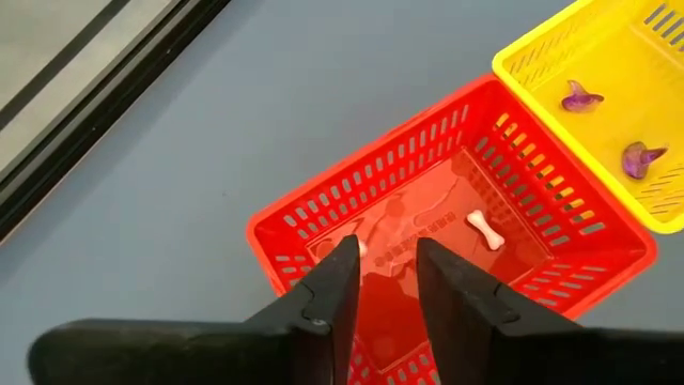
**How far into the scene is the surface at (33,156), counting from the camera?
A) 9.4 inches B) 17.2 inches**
A)

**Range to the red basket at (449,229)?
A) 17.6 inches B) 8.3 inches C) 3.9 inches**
B)

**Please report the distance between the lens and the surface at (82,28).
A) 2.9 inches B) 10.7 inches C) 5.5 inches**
B)

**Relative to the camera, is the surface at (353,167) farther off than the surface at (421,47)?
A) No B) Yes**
A)

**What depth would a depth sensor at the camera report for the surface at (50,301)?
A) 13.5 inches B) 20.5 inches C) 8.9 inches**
C)

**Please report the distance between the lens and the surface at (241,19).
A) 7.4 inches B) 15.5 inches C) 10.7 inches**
C)

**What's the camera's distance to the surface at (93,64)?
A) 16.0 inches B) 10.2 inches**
B)

